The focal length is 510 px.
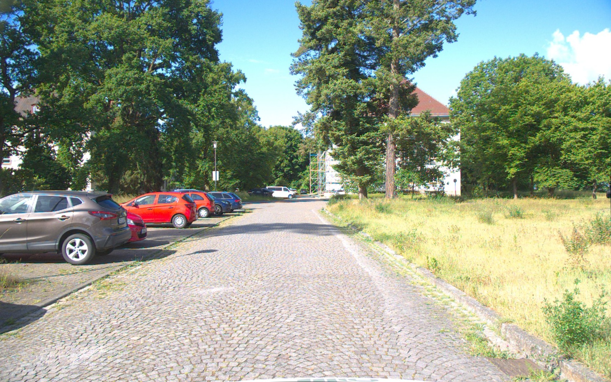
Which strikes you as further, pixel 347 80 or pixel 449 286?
pixel 347 80

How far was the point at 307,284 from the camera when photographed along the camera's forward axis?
27.9 ft

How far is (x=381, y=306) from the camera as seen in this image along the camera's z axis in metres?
7.01

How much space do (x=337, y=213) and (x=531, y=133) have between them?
28.5 metres

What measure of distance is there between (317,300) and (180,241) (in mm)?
10360

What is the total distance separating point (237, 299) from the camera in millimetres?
7319

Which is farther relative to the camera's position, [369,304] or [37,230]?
[37,230]

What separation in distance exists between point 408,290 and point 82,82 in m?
50.5

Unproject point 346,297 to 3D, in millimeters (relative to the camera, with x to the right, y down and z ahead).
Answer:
(526, 1532, 7536)

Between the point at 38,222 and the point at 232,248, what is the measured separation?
462 centimetres

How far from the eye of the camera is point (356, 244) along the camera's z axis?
48.2ft

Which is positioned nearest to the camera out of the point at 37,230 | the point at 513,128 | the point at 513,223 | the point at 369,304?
the point at 369,304

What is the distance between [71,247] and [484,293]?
348 inches

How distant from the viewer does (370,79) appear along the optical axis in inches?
1653

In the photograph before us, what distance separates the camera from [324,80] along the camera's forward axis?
142 ft

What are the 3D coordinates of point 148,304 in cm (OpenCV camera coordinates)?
(-232, 159, 734)

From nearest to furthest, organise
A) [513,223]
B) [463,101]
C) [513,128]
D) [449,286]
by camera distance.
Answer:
1. [449,286]
2. [513,223]
3. [513,128]
4. [463,101]

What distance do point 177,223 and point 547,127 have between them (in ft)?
122

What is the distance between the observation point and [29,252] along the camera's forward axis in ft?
37.9

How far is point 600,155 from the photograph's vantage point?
43564mm

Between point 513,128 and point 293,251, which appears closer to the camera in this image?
point 293,251

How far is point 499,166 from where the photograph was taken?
48.9m

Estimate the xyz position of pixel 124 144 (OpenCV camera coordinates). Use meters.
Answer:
(-17.68, -3.97, 48.84)
